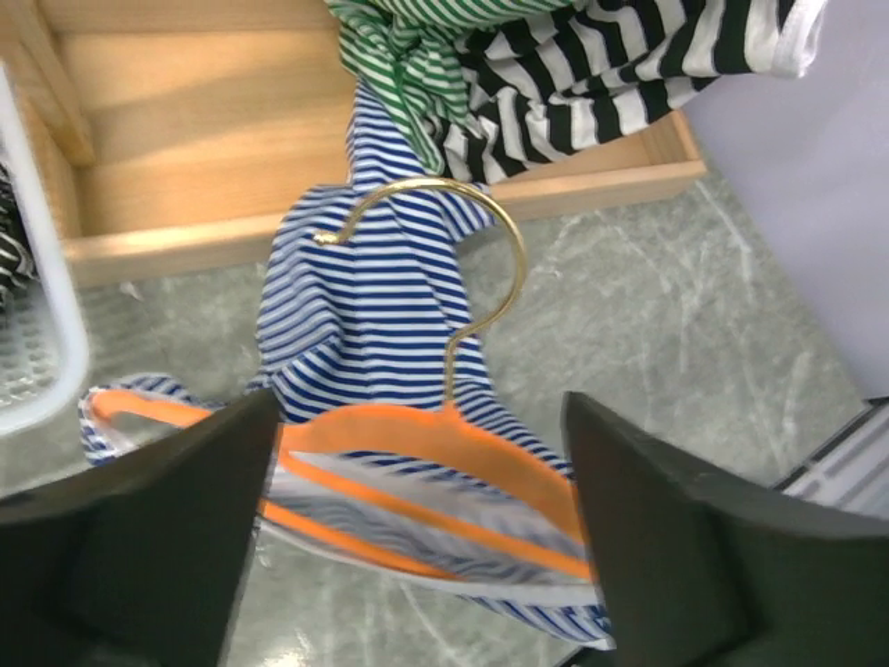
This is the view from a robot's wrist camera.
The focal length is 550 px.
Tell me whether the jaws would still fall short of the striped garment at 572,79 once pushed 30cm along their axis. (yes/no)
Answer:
yes
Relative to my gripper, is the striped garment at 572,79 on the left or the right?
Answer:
right
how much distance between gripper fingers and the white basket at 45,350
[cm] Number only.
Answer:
36.1
